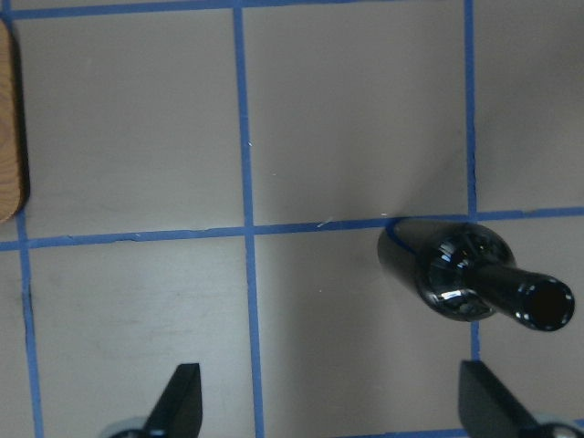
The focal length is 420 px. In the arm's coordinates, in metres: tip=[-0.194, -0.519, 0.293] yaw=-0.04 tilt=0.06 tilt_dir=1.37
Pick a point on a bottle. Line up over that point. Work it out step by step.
Bottle: at (459, 264)
Spot straight below the gripper: (303, 261)
Offset right in the image ≈ 0.102 m
Offset up in the image ≈ 0.020 m
Image right, in the arm's axes = (cos(yaw), sin(yaw)) = (cos(-0.04), sin(-0.04)) = (0.999, -0.040)
Image up, in the arm's axes = (-sin(yaw), cos(yaw)) = (0.040, 0.999)
Move = offset right × image right + offset up × image up = 0.102 × (0.999, -0.040) + 0.020 × (0.040, 0.999) = (0.103, 0.016) m
Goal = tip + move = (-0.194, -0.519) + (0.103, 0.016) = (-0.091, -0.503) m
Distance to move = √(0.103² + 0.016²) = 0.104 m
Lined up before moving (within 0.02 m)? 0.104 ≥ 0.02, so no
